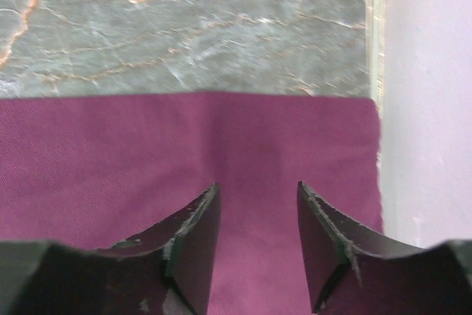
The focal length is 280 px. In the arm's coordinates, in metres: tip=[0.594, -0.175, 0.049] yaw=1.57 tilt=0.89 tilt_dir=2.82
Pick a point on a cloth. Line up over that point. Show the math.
Cloth: pixel (99, 162)
Where the gripper would land: (242, 182)
Error right in the picture ~ -0.078 m
Error up in the picture ~ 0.015 m
Picture right, in the arm's axes = (cos(yaw), sin(yaw)) = (cos(1.57), sin(1.57)) = (0.001, 1.000)
Picture up, in the arm's axes = (-sin(yaw), cos(yaw)) = (-1.000, 0.001)
Move = error right * picture right + error up * picture up = -0.078 * (0.001, 1.000) + 0.015 * (-1.000, 0.001) = (-0.015, -0.078) m
New position = tip + move = (0.594, -0.175) + (-0.015, -0.078) = (0.579, -0.253) m
Length of the move = sqrt((-0.015)**2 + (-0.078)**2) = 0.079 m
Lined up already (within 0.02 m)? 0.079 >= 0.02, so no
